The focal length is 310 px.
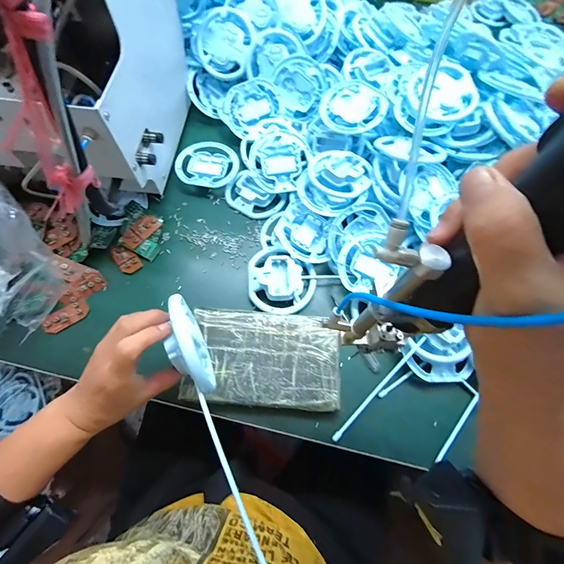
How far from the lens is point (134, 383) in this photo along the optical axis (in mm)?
298

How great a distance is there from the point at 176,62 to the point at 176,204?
0.255 m

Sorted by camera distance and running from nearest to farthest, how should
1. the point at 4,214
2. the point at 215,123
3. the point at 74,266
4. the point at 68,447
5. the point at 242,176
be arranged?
the point at 68,447, the point at 4,214, the point at 74,266, the point at 242,176, the point at 215,123

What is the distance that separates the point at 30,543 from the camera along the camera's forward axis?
27.5 cm

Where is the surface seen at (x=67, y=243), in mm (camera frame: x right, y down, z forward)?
(-315, -56, 457)

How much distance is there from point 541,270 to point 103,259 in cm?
51.6

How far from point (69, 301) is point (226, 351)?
0.241 meters

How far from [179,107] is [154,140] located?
18.1 centimetres

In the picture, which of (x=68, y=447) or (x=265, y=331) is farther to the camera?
(x=265, y=331)

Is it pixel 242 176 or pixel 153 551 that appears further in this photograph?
pixel 242 176

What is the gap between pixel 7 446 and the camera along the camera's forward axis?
28.2 cm

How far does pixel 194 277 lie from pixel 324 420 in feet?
0.898

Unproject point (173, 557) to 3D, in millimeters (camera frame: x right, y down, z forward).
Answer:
(-80, 203, 230)

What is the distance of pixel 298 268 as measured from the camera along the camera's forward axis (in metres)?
0.459

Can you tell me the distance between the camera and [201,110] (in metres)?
0.583

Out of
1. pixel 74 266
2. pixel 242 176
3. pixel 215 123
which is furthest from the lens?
pixel 215 123

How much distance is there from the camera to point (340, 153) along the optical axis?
1.606 feet

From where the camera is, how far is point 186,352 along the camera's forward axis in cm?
28.3

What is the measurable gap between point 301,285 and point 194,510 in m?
0.296

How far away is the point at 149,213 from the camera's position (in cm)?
50.8

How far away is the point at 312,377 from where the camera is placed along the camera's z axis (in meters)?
0.404

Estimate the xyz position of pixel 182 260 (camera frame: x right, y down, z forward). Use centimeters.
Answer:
(-15.6, -3.3, 48.6)

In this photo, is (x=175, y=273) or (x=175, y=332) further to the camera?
(x=175, y=273)
